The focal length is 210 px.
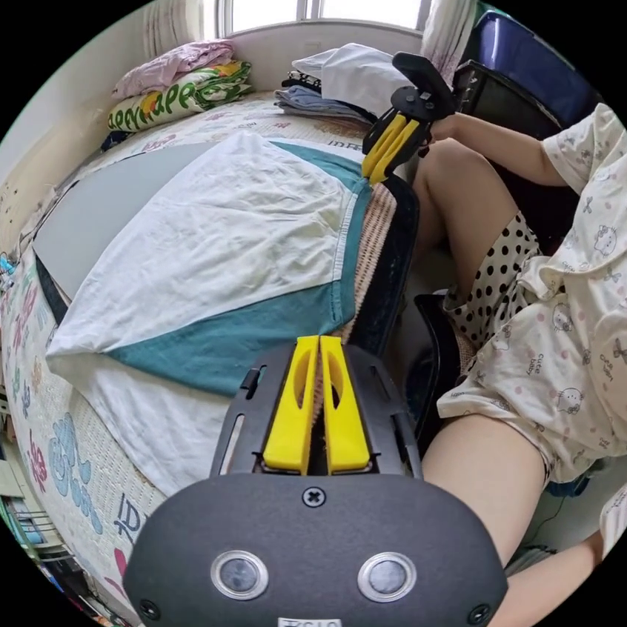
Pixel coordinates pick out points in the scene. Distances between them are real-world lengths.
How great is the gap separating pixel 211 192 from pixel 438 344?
82.0 cm

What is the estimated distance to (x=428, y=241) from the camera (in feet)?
2.77

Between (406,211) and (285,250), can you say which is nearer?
(285,250)

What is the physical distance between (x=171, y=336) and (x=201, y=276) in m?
0.12

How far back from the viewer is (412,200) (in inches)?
20.12

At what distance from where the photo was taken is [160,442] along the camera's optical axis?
21.8 centimetres

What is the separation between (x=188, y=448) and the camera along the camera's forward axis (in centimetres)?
22.0

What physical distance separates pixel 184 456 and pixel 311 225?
0.44 m

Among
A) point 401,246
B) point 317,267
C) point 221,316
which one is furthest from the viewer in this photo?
point 401,246

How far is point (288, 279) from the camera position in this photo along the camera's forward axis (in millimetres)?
334

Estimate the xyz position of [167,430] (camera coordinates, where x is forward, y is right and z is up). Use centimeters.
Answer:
(22.7, -21.6, -16.3)

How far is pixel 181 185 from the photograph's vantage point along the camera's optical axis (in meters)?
0.47

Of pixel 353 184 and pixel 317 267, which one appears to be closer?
pixel 317 267

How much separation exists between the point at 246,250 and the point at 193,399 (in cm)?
26.0

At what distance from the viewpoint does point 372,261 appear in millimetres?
395

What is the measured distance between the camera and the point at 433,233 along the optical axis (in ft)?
2.64

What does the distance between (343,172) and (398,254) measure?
27.5 centimetres

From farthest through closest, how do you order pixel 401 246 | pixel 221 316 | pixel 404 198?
1. pixel 404 198
2. pixel 401 246
3. pixel 221 316

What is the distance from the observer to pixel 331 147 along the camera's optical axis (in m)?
0.56

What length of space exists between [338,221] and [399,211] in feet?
0.66

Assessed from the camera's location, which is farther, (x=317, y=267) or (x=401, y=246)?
(x=401, y=246)

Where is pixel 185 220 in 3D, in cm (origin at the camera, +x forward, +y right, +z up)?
(39.7, -28.7, 21.5)

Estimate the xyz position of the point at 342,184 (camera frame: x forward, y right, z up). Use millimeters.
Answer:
(457, 69, 318)
